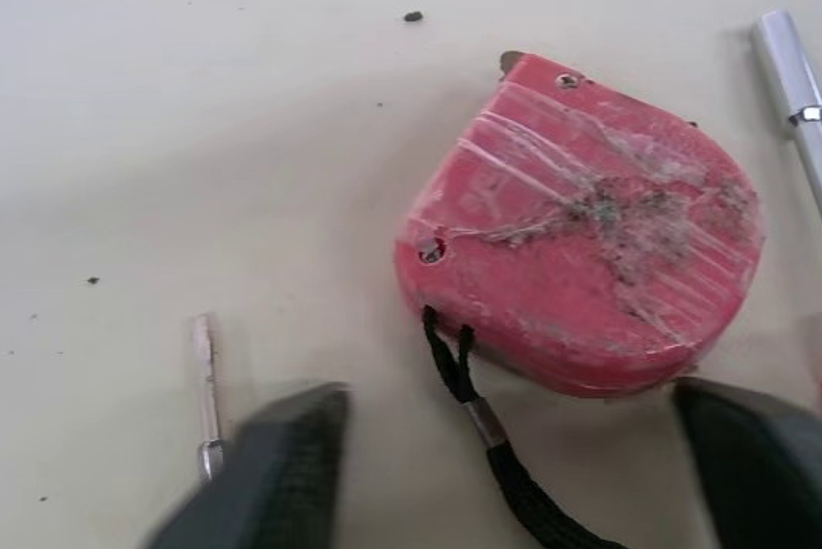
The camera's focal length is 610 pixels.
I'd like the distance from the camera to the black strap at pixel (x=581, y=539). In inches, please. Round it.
4 in
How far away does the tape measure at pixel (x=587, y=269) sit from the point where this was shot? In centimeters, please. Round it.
10 cm
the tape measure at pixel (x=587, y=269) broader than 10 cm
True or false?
false
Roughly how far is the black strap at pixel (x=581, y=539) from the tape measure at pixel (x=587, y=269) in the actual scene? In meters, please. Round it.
0.04 m
